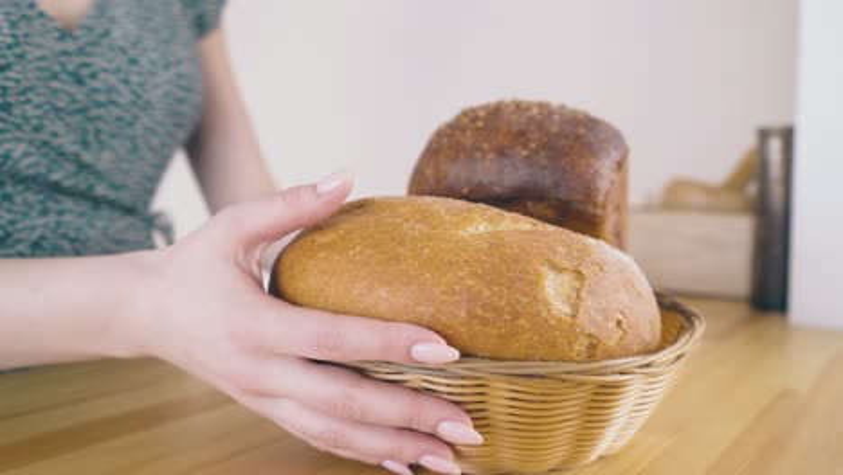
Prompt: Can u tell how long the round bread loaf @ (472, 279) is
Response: 6.7 inches

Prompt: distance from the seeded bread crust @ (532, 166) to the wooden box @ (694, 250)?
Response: 20.9 inches

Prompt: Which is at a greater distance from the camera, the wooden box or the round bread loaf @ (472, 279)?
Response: the wooden box

